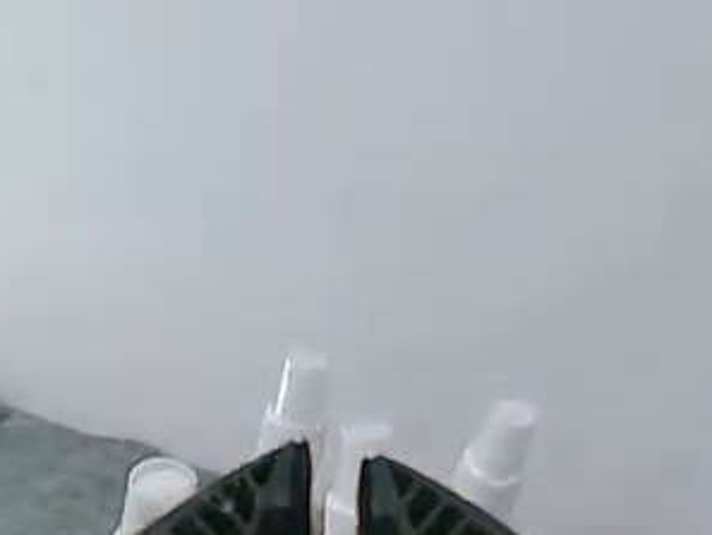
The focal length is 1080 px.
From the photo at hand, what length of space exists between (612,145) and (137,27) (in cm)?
23.8

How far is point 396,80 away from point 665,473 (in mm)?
220

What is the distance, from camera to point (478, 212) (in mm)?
494

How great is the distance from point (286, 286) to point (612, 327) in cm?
16.2

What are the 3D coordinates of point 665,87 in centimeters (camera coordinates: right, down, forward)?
(13.0, -7.6, 44.7)

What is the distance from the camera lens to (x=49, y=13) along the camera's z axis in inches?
21.73

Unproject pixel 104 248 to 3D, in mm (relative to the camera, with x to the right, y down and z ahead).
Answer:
(-132, -10, 577)

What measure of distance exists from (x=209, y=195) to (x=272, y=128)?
5.0 cm

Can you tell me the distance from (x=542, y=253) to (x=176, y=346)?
0.678 feet

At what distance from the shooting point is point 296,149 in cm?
51.9

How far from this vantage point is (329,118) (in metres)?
0.51

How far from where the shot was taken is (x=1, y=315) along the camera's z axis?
2.022 ft

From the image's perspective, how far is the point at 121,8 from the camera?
1.754 feet

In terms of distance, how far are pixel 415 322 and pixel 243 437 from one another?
0.12 m

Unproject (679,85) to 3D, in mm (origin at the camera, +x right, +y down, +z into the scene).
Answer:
(135, -76, 444)

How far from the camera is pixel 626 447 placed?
49.9cm

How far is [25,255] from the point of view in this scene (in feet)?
1.96

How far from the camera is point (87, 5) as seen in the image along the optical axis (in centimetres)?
54.2
